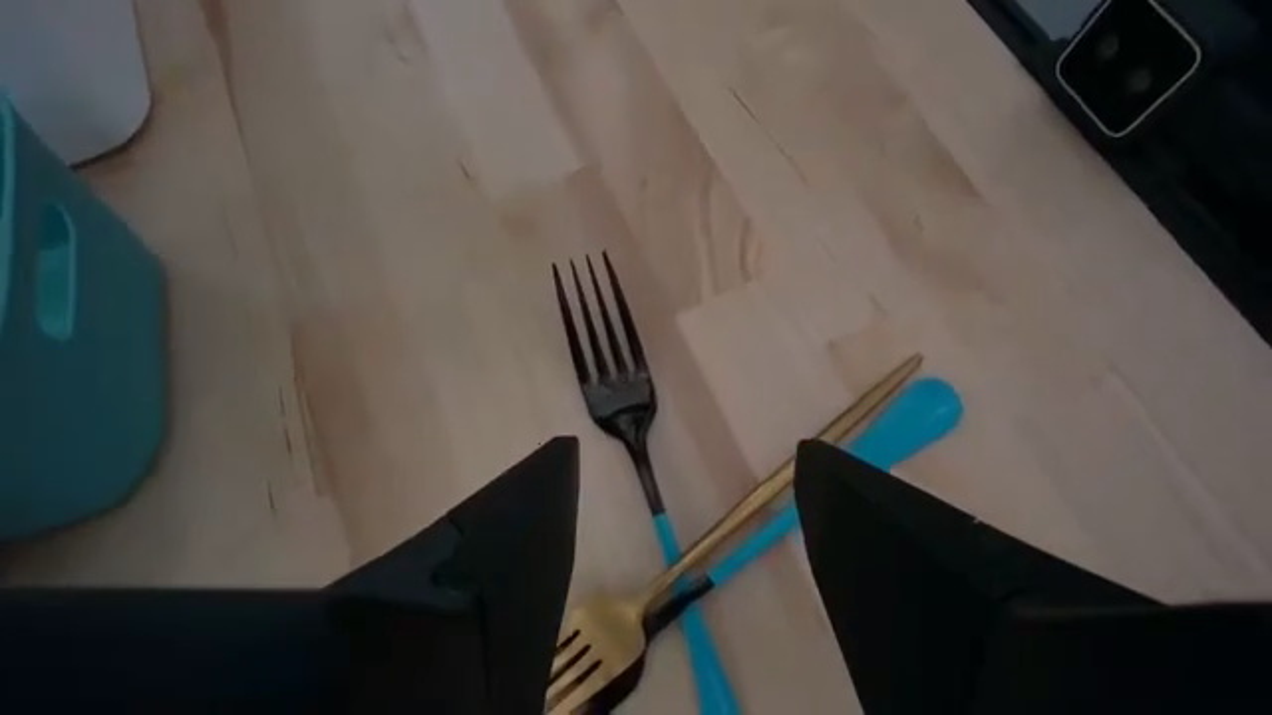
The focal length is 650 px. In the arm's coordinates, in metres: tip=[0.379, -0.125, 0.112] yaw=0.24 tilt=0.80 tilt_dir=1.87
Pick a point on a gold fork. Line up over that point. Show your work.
Gold fork: at (718, 533)
Going straight down, the gripper lands at: (693, 567)
Offset right in the picture ~ 0.008 m
Offset up in the picture ~ 0.010 m
Picture right, in the arm's axes = (cos(yaw), sin(yaw)) = (cos(0.24), sin(0.24)) = (0.971, 0.238)
Picture up, in the arm's axes = (-sin(yaw), cos(yaw)) = (-0.238, 0.971)
Move = offset right * picture right + offset up * picture up = 0.008 * (0.971, 0.238) + 0.010 * (-0.238, 0.971) = (0.005, 0.012) m
Target = tip + move = (0.379, -0.125) + (0.005, 0.012) = (0.384, -0.113) m
Distance to move = sqrt(0.005**2 + 0.012**2) = 0.013 m
Lined up before moving (within 0.02 m)? 0.013 < 0.02, so yes
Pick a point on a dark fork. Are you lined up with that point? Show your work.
Dark fork: at (613, 378)
Going straight down, the gripper lands at: (693, 567)
Offset right in the picture ~ -0.027 m
Offset up in the picture ~ 0.065 m
Picture right, in the arm's axes = (cos(yaw), sin(yaw)) = (cos(0.24), sin(0.24)) = (0.971, 0.238)
Picture up, in the arm's axes = (-sin(yaw), cos(yaw)) = (-0.238, 0.971)
Move = offset right * picture right + offset up * picture up = -0.027 * (0.971, 0.238) + 0.065 * (-0.238, 0.971) = (-0.042, 0.057) m
Target = tip + move = (0.379, -0.125) + (-0.042, 0.057) = (0.337, -0.068) m
Distance to move = sqrt((-0.042)**2 + 0.057**2) = 0.071 m
Lined up (within 0.02 m)? 0.071 >= 0.02, so no
